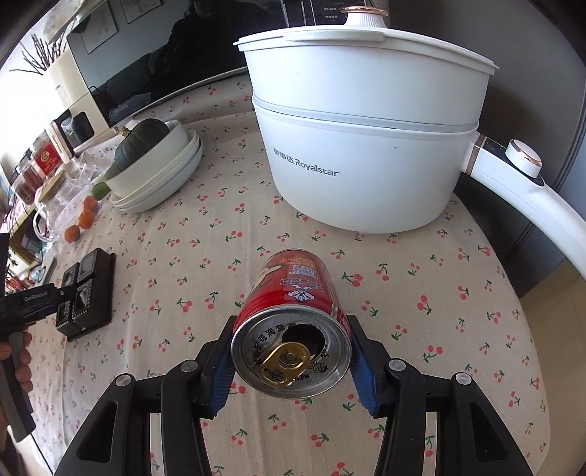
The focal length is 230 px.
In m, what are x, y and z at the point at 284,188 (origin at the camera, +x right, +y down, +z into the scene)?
(-0.008, -0.048, 0.224)

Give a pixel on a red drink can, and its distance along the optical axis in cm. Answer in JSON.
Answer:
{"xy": [292, 283], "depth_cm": 9.9}

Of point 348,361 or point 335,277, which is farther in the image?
point 335,277

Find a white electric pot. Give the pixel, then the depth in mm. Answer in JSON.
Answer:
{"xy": [368, 146], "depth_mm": 139}

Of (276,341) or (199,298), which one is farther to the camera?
(199,298)

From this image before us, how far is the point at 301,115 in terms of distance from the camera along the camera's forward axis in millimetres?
143

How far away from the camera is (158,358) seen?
0.16 meters

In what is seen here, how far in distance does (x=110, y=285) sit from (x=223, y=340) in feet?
0.83

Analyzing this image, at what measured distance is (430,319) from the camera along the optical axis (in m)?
0.16

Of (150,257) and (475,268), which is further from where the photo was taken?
(150,257)

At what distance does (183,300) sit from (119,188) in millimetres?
204

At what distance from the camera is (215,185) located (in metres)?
0.30

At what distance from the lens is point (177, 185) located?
0.29m

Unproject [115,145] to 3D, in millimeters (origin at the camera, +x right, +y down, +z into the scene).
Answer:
(-357, -199, 349)

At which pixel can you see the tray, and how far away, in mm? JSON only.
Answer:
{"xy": [102, 283], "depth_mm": 219}

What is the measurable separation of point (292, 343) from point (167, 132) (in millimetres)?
343

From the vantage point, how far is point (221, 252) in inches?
8.95

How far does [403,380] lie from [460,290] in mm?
153

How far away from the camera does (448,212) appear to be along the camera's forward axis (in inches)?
8.77

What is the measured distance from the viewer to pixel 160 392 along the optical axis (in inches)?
2.31
